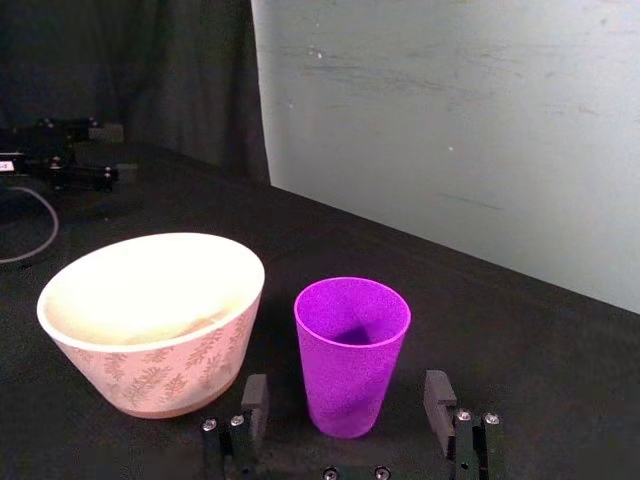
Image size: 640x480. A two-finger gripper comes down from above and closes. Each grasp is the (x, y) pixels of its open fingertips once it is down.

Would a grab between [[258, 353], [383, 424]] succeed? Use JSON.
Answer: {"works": false, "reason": "slips"}

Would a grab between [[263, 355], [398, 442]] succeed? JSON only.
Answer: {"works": false, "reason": "slips"}

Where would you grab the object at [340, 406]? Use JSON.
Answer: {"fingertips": [[277, 340], [423, 354]]}

